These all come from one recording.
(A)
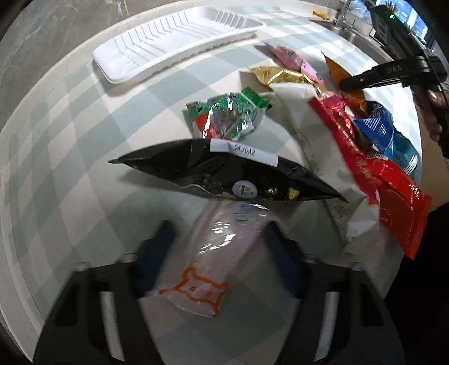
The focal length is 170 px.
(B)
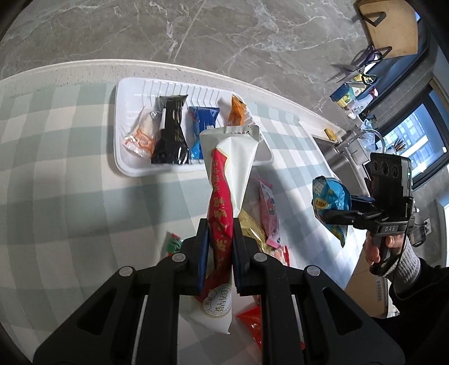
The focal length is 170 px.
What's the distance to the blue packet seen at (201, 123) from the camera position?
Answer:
10.5 inches
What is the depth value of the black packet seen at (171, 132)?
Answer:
9.2 inches
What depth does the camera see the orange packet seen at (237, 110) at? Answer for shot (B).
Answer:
13.1 inches
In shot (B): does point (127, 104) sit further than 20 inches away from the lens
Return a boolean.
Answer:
false
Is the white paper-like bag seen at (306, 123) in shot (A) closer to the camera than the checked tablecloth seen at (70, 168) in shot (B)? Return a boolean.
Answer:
true
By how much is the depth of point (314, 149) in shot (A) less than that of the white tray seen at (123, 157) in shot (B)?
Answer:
2.3 inches
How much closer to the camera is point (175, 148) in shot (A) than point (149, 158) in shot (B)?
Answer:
4.9 inches
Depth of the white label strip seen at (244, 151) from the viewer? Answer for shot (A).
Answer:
3.7 inches
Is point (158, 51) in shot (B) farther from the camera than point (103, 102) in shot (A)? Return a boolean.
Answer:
true
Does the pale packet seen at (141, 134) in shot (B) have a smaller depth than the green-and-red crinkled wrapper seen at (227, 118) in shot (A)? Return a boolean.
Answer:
false
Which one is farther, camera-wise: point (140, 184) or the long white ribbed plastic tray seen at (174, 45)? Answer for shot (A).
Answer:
the long white ribbed plastic tray seen at (174, 45)
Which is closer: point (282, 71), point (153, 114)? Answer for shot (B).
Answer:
point (153, 114)
